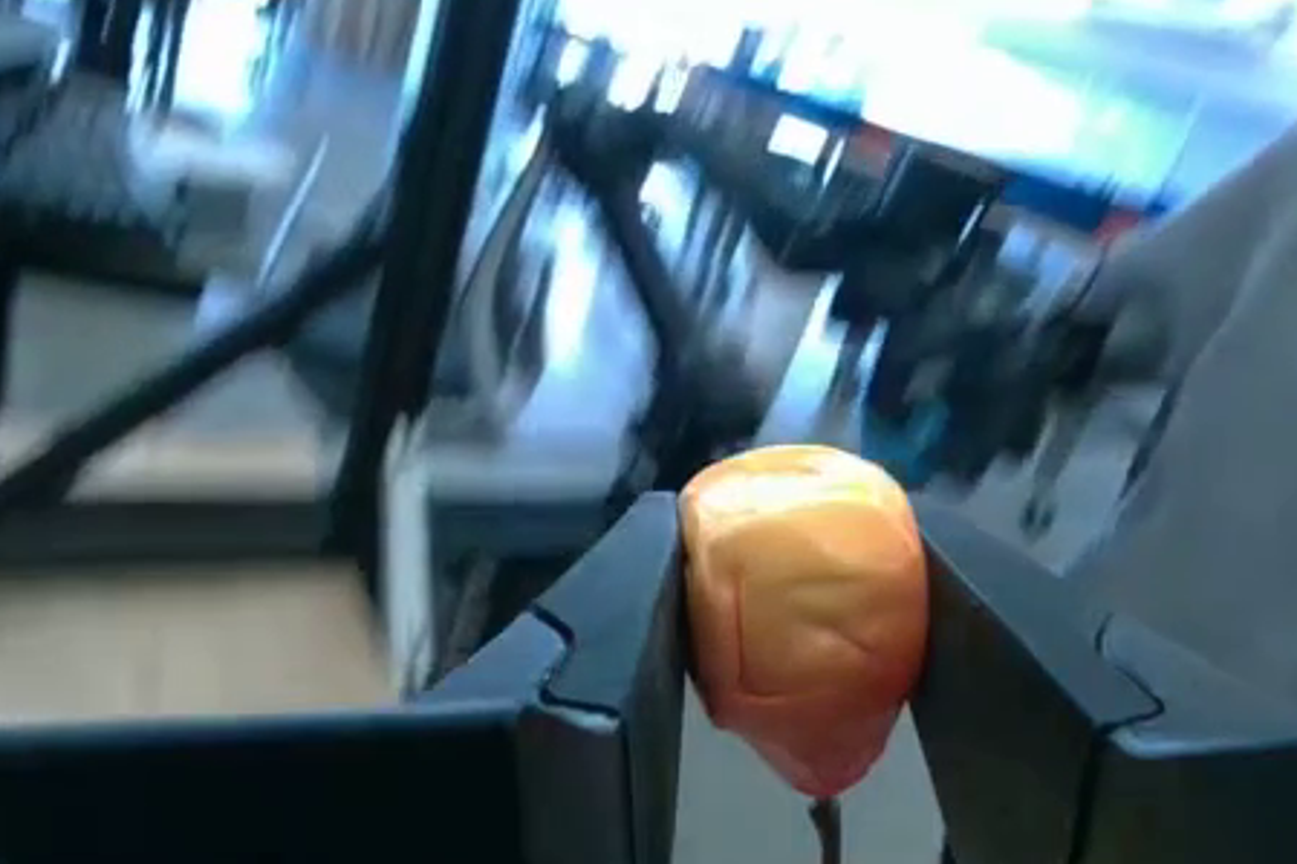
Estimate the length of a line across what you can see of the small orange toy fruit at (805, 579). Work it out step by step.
Actual span ≈ 3.8 cm
Edges: (797, 447), (820, 799)
Span in pixels = √((820 - 797)² + (799 - 447)²) = 353 px
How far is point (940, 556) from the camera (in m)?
0.089
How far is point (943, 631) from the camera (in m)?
0.087
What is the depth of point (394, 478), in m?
0.584
